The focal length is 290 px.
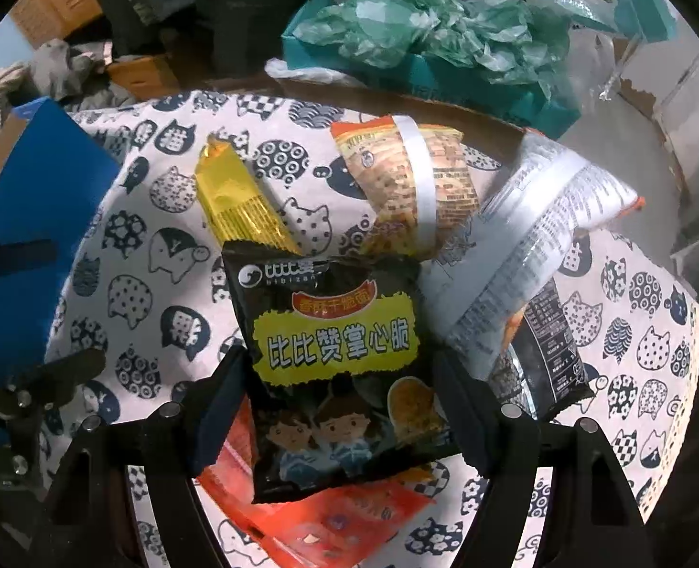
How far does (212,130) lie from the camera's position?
0.613 ft

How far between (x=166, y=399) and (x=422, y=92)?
0.360 m

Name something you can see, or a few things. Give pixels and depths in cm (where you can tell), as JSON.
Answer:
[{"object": "blue box", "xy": [34, 234]}, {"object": "black snack packet", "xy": [335, 349], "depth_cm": 10.3}, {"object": "orange packet", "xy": [326, 526], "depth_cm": 11.1}]

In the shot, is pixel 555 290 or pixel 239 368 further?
pixel 555 290

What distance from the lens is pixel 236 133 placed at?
0.609 ft

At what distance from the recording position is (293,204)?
0.597 ft

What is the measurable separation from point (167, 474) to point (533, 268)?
0.424 feet

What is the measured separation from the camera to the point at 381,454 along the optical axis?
9.7cm

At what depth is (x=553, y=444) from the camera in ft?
0.202

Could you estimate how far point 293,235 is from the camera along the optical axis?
7.09 inches

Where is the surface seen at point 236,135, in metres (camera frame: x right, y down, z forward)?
(-0.083, -0.109, 0.186)

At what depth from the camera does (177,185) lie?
0.181m

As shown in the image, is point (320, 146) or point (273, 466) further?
point (320, 146)

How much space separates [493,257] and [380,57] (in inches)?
7.68

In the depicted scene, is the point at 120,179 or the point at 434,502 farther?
the point at 120,179

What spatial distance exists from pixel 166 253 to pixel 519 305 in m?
0.207

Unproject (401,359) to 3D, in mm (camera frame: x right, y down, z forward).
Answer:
(19, 28, 104)

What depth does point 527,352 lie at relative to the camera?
0.134 metres
